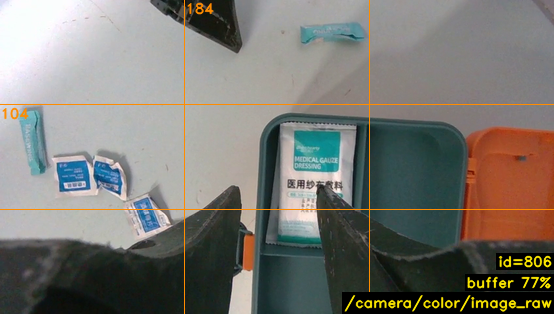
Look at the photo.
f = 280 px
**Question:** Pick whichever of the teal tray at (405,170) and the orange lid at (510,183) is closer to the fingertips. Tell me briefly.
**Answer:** It would be the teal tray.

